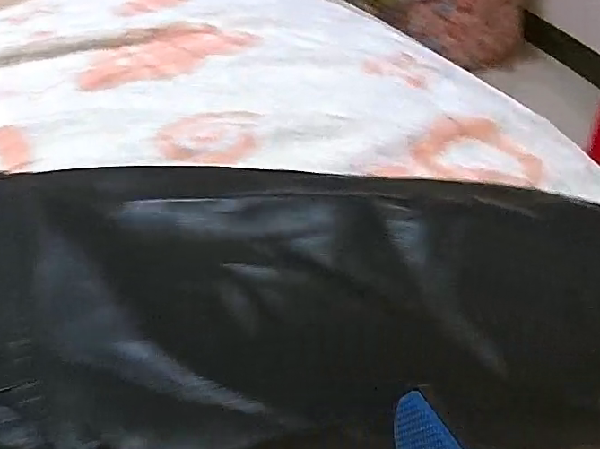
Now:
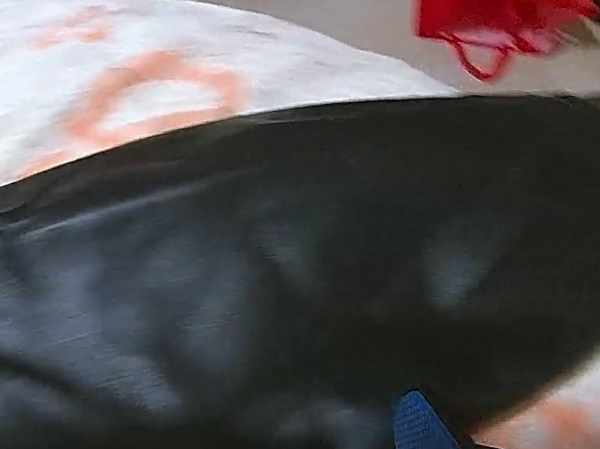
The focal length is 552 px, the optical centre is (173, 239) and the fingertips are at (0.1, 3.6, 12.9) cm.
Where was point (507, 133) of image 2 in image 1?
out of view
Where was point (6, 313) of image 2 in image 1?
[392, 273]
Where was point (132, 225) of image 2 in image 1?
[496, 239]
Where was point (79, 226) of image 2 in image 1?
[458, 229]
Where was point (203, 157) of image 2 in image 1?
[544, 213]
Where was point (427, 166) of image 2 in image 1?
out of view
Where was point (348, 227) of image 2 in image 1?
out of view
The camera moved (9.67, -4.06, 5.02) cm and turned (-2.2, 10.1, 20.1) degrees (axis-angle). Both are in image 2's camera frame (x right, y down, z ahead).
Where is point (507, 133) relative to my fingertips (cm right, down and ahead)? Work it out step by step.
Same point in image 1: out of view, so can't triangulate
Estimated depth ≈ 15.8 cm
Right of the camera ≈ 11.2 cm
Down from the camera ≈ -3.5 cm
From the fingertips = (right, down, depth) − fingertips = (11.2, -3.5, 15.8) − (0.1, 3.6, 12.9) = (11.1, -7.1, 2.9) cm
Would closing now pinch that exact spot? no
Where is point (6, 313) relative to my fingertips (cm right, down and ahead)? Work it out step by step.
Same point in image 1: (392, 273)
Lens distortion: too large to triangulate
Estimated depth ≈ 15.6 cm
Right of the camera ≈ -4.9 cm
Down from the camera ≈ 2.2 cm
From the fingertips = (right, down, depth) − fingertips = (-4.9, 2.2, 15.6) − (0.1, 3.6, 12.9) = (-5.0, -1.4, 2.7) cm
Would closing now pinch that exact spot? no
